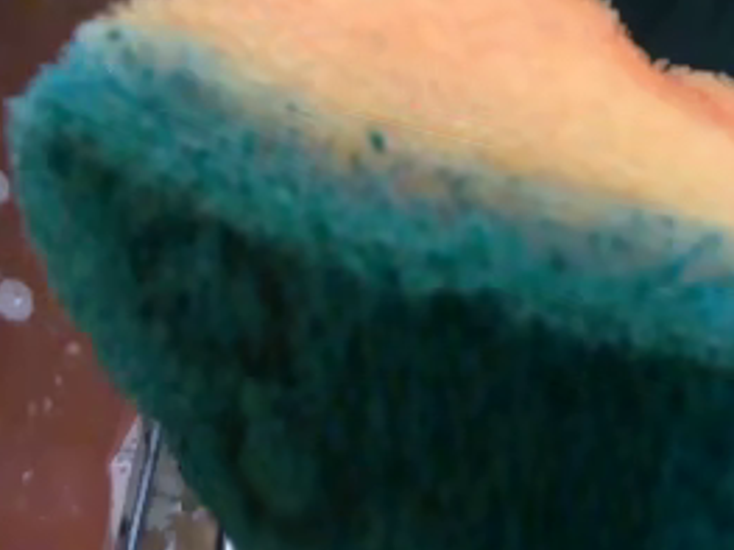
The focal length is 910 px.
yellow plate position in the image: Not found.
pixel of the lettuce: Not visible.
